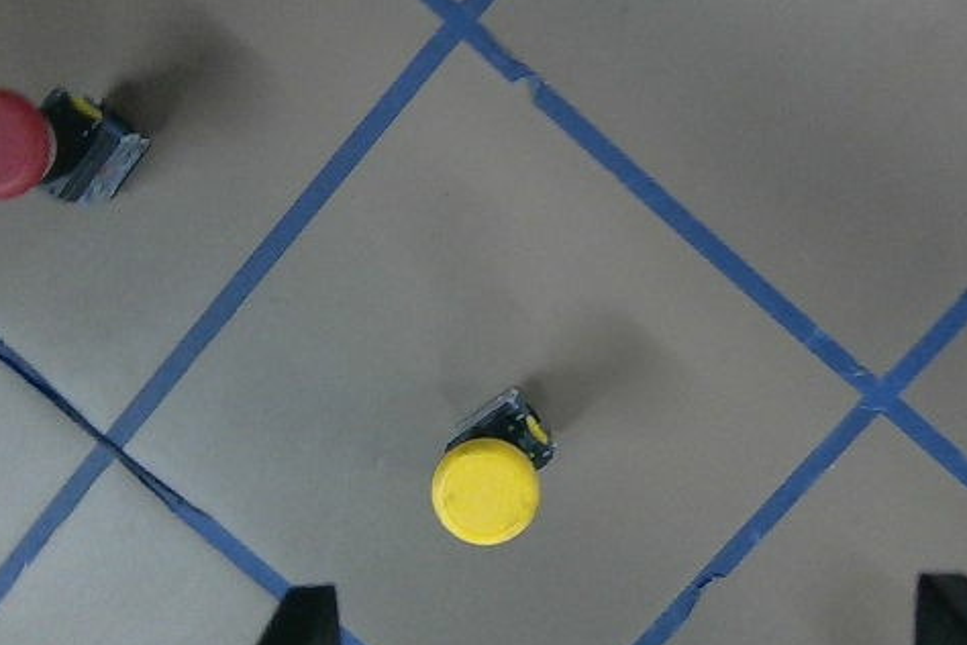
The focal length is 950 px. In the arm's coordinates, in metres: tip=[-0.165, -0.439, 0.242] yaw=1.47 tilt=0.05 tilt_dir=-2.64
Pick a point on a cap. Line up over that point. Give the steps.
Cap: at (1, 147)
Spot straight below the gripper: (597, 354)
Offset right in the picture ≈ -0.209 m
Offset up in the picture ≈ 0.090 m
Picture right, in the arm's axes = (cos(yaw), sin(yaw)) = (cos(1.47), sin(1.47)) = (0.101, 0.995)
Picture up, in the arm's axes = (-sin(yaw), cos(yaw)) = (-0.995, 0.101)
Move = offset right × picture right + offset up × picture up = -0.209 × (0.101, 0.995) + 0.090 × (-0.995, 0.101) = (-0.111, -0.199) m
Target = tip + move = (-0.165, -0.439) + (-0.111, -0.199) = (-0.276, -0.638) m
Length of the move = √((-0.111)² + (-0.199)²) = 0.228 m
Already lined up (within 0.02 m)? 0.228 ≥ 0.02, so no
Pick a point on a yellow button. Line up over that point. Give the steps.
Yellow button: at (486, 480)
Spot straight below the gripper: (597, 354)
Offset right in the picture ≈ -0.042 m
Offset up in the picture ≈ -0.032 m
Picture right, in the arm's axes = (cos(yaw), sin(yaw)) = (cos(1.47), sin(1.47)) = (0.101, 0.995)
Picture up, in the arm's axes = (-sin(yaw), cos(yaw)) = (-0.995, 0.101)
Move = offset right × picture right + offset up × picture up = -0.042 × (0.101, 0.995) + (-0.032) × (-0.995, 0.101) = (0.028, -0.045) m
Target = tip + move = (-0.165, -0.439) + (0.028, -0.045) = (-0.137, -0.484) m
Length of the move = √(0.028² + (-0.045)²) = 0.053 m
Already lined up (within 0.02 m)? 0.053 ≥ 0.02, so no
